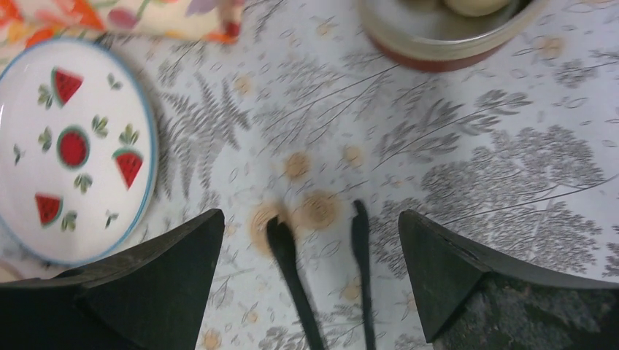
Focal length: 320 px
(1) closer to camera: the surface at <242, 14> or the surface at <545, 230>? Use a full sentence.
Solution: Comparing how far the surface at <242, 14> and the surface at <545, 230> are from the camera, the nearer is the surface at <545, 230>.
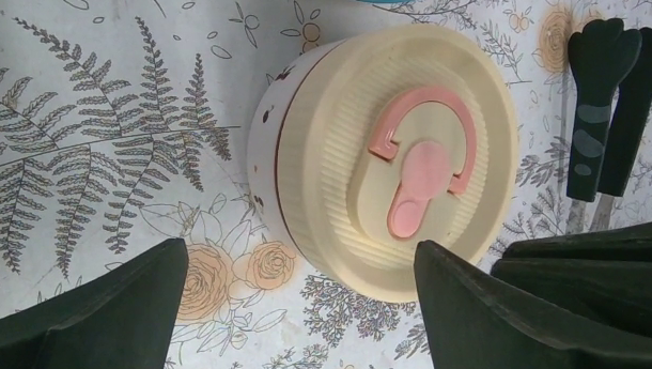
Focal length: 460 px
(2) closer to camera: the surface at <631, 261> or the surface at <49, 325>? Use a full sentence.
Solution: Comparing how far the surface at <631, 261> and the surface at <49, 325> are from the camera, the nearer is the surface at <49, 325>.
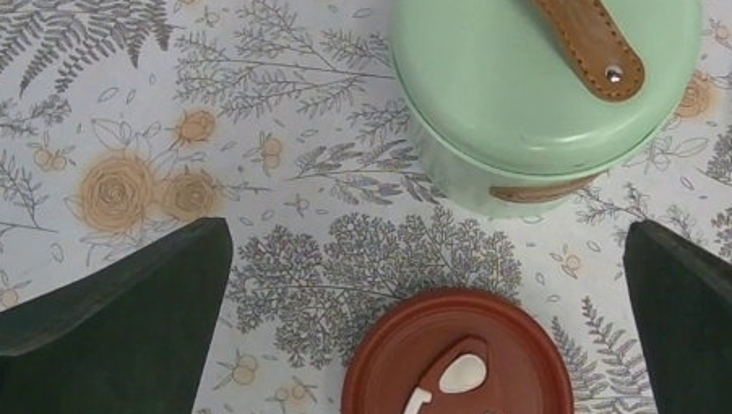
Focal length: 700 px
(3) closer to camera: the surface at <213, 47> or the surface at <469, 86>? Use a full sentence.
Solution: Comparing how far the surface at <213, 47> and the surface at <469, 86> are from the camera, the nearer is the surface at <469, 86>.
